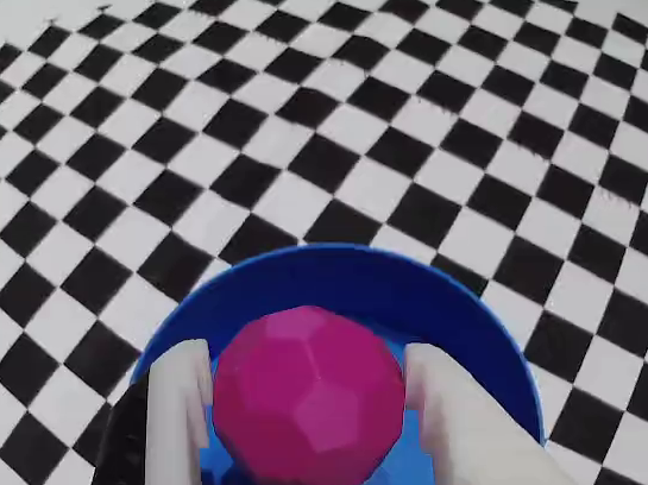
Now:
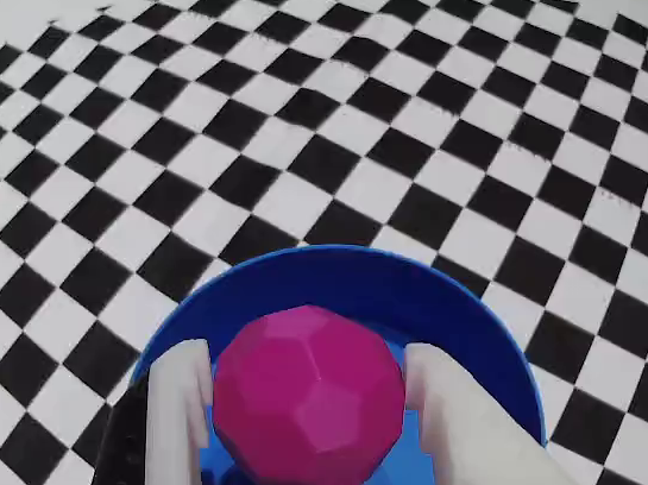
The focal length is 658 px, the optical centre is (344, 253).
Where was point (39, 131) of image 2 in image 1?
[40, 130]
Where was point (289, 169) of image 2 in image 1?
[289, 168]
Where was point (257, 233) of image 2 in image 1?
[257, 232]
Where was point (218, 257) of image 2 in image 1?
[218, 256]
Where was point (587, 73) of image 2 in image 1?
[587, 71]
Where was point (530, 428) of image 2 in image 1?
[529, 427]
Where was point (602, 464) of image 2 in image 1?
[600, 462]
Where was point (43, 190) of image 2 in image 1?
[44, 190]
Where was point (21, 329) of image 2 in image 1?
[22, 329]
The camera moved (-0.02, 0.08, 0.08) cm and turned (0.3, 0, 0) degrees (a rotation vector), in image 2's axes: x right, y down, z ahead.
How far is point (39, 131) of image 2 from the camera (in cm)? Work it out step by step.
Match in image 1: (40, 130)
Lens distortion: too large to triangulate
Depth by eye ≈ 24.3 cm
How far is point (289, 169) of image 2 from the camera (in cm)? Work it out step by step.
Match in image 1: (289, 168)
Lens distortion: small
With the camera's turn undone = (289, 168) rotated by (-0.3, 0, 0) degrees = (289, 172)
Disparity in y = 172 - 169 = 3 px, too small to triangulate
Depth by eye ≈ 23.1 cm
